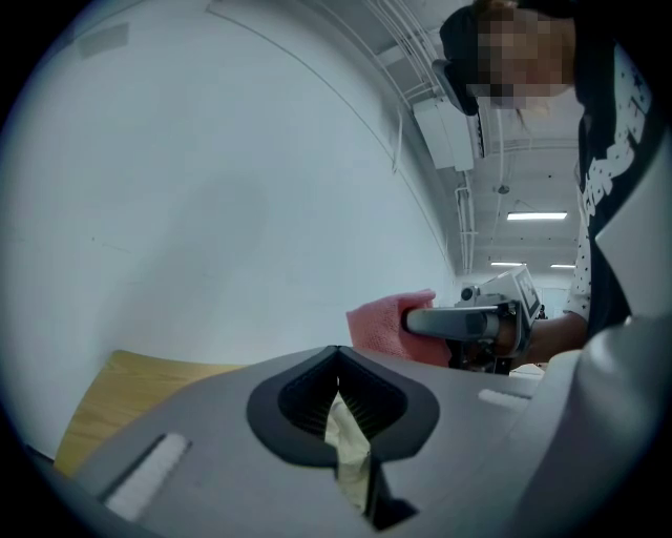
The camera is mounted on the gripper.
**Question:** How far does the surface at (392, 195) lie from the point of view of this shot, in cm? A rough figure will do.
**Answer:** Roughly 106 centimetres.

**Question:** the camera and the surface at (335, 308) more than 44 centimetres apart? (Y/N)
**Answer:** Y.

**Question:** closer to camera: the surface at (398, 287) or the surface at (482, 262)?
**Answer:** Going with the surface at (398, 287).

